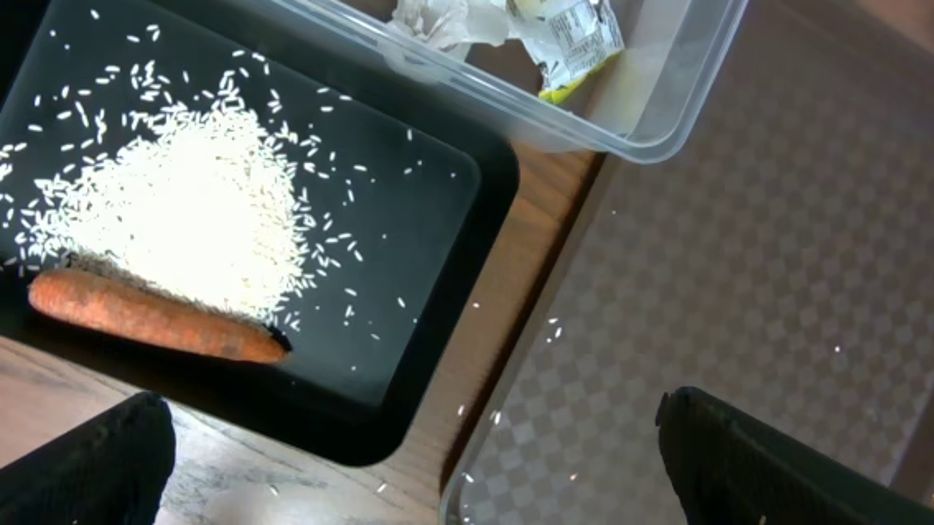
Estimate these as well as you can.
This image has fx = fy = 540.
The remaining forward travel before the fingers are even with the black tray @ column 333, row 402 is 16 cm.
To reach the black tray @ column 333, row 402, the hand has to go left.
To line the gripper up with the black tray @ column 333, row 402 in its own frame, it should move 4 cm to the left and 15 cm down.
